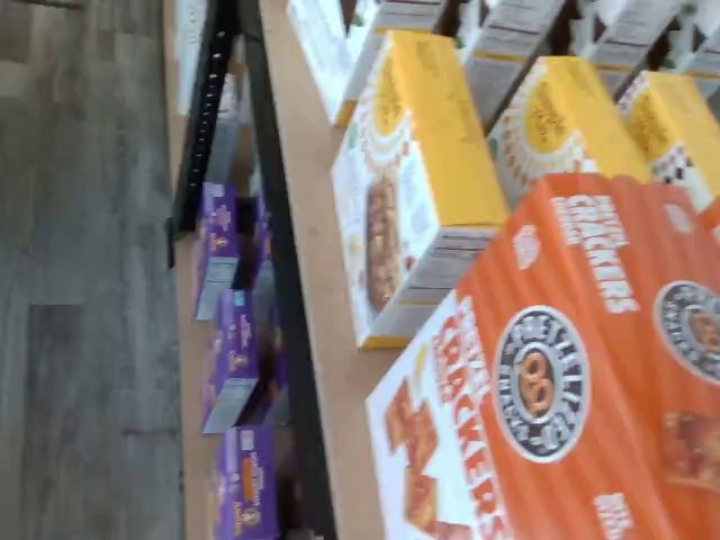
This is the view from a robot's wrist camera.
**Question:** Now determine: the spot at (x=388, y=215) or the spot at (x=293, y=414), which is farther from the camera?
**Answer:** spot at (x=293, y=414)

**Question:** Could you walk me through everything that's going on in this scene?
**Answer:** Packaged food boxes stand on brown shelf boards in a rack with a black metal frame, seen from a tilted angle. Orange cracker boxes are in front, with yellow-and-white boxes and paler boxes behind them, and purple boxes sit on another level. A grey wood-look floor is visible on the left.

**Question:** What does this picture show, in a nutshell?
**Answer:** It shows a tilted view of shelves stocked with colourful boxes of packaged food, next to a grey wood-look floor.

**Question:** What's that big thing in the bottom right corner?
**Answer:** It's an orange box of pretzel crackers.

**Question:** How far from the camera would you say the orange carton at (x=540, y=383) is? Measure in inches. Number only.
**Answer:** 9.7

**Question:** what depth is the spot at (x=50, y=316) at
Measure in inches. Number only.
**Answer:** 45.0

